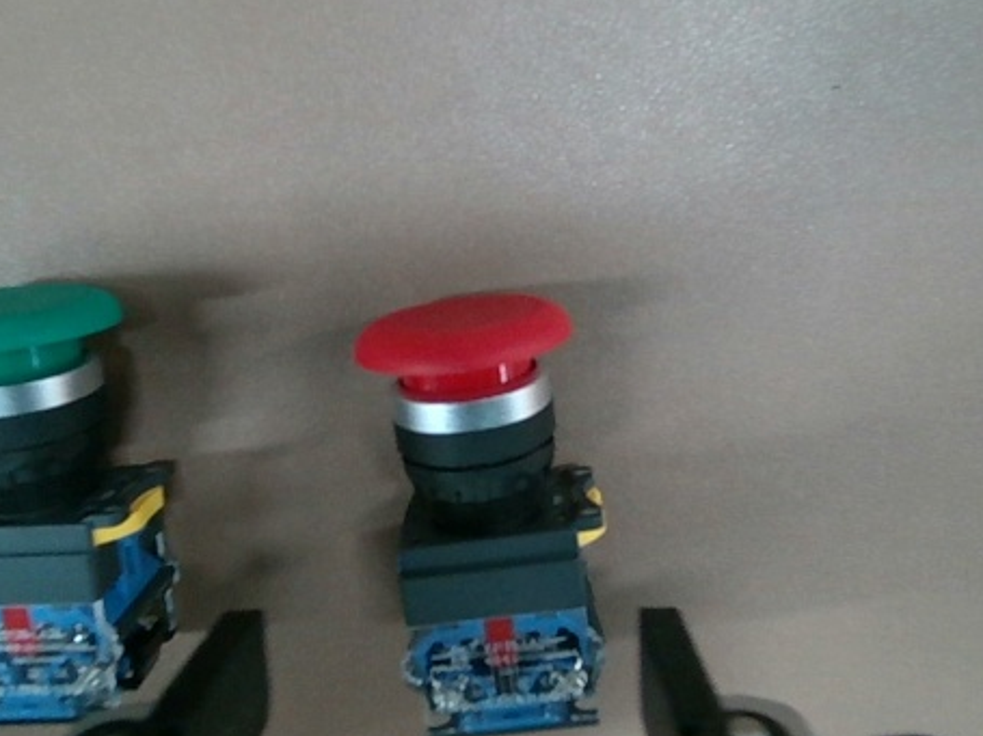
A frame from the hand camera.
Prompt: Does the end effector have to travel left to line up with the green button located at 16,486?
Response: yes

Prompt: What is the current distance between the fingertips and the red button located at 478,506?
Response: That's about 33 mm.

